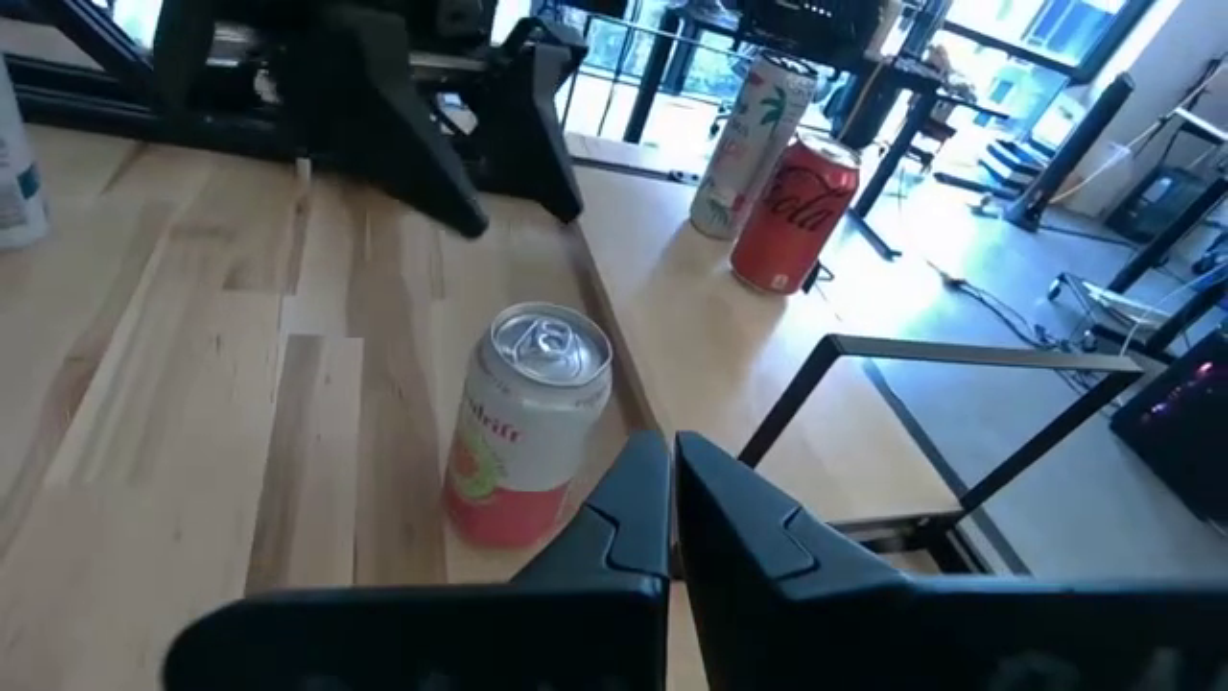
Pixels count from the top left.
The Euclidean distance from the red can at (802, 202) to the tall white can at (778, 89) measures 97 millimetres.
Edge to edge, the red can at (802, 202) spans 61 millimetres.
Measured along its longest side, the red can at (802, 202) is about 123 millimetres.
